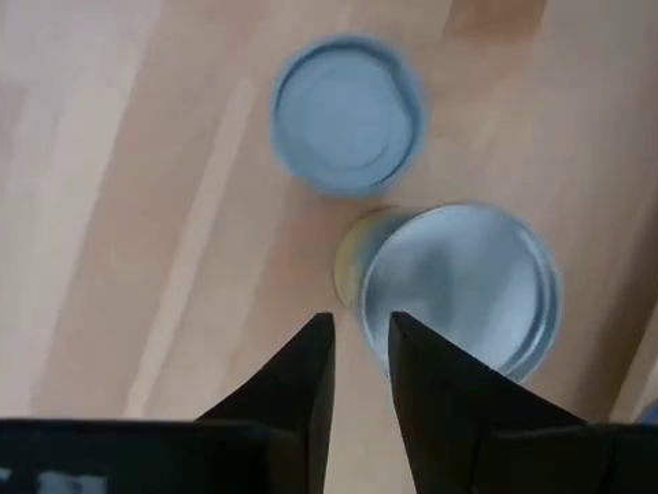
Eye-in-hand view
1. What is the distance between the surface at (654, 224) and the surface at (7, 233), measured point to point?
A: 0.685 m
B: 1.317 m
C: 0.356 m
C
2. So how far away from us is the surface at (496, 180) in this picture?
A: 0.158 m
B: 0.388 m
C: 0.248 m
C
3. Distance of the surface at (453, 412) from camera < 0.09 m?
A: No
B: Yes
B
